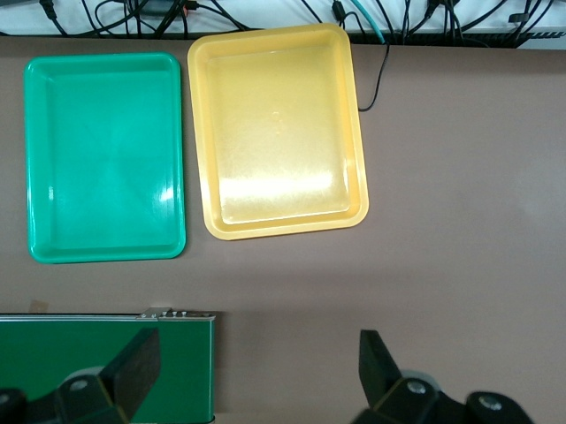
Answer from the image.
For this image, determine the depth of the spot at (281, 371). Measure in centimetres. 56.5 centimetres
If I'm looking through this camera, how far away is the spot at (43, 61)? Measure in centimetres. 55.7 centimetres
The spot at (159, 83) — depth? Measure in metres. 0.574 metres
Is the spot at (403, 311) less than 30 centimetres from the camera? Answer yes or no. no
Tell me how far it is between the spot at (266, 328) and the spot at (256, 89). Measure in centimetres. 40.0 centimetres
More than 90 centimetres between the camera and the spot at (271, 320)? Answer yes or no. no
